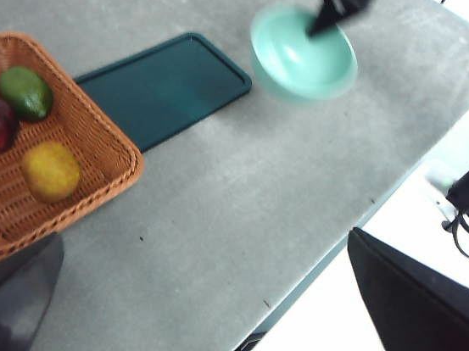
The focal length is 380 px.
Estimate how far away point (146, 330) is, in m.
0.39
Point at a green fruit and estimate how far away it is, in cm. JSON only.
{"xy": [24, 92], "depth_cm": 47.2}
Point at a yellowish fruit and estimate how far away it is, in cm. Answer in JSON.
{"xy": [51, 169], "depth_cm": 41.9}
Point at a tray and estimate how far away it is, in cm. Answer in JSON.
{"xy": [159, 88], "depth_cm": 59.5}
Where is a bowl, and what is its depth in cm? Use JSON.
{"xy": [304, 52], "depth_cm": 53.6}
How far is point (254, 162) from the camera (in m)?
0.54
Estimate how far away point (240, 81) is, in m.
0.63
